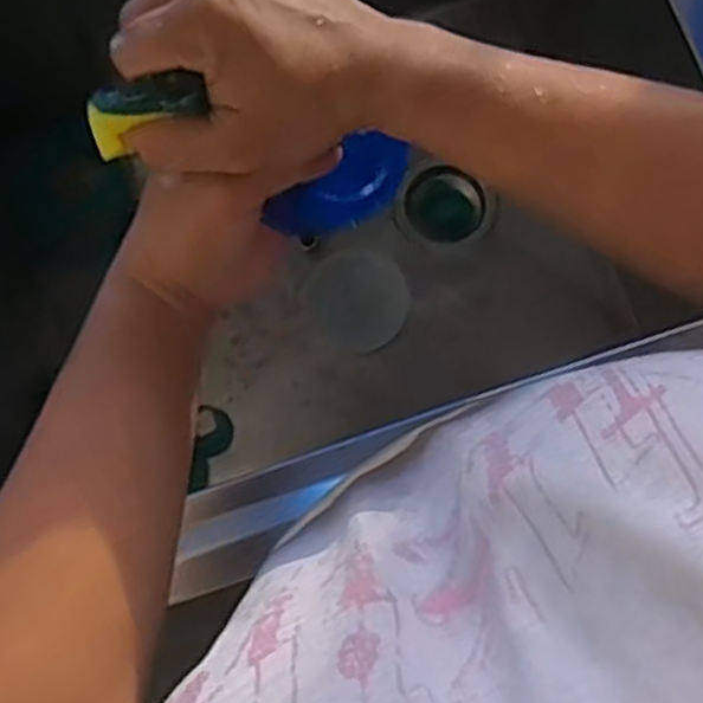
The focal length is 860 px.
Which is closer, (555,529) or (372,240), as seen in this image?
(555,529)

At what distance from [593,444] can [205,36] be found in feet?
0.67

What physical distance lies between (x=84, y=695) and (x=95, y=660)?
0.01 meters

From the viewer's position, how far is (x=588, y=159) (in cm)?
32.9

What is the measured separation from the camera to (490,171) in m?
0.35

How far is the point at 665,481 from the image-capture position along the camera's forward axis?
21.7 centimetres

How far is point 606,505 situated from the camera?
0.22 m

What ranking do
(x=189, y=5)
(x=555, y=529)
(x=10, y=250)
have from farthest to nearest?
1. (x=10, y=250)
2. (x=189, y=5)
3. (x=555, y=529)

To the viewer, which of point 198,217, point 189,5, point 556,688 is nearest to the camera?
point 556,688

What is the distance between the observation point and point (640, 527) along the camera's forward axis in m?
0.21

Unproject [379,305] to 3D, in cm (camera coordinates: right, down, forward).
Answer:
(3.0, -4.9, 90.2)

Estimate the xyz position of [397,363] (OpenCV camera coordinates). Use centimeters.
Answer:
(4.8, 1.1, 89.6)

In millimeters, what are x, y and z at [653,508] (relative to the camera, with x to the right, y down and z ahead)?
(74, 38, 213)

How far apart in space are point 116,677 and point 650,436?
0.696ft

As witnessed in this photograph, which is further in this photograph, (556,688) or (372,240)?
(372,240)

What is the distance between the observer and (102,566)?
0.34 meters

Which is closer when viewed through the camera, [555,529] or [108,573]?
[555,529]

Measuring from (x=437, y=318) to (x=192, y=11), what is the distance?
1.963 feet

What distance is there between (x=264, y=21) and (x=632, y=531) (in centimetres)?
22.3

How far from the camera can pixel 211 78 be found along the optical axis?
327 millimetres

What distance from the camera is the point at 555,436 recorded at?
0.26 metres

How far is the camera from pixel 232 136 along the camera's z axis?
334 mm

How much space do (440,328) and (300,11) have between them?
578 millimetres
